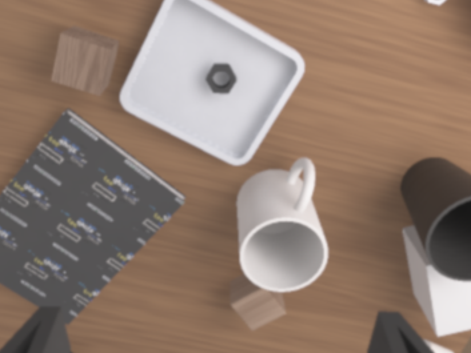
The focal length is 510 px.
the cube near 84,60 horizontal side vs hand ... left
end effector approach distance the mug near 280,243 ... 33 cm
lateral gap from the fingertips to the tray near 184,67 ... 4 cm to the left
lateral correction for the mug near 280,243 ... right
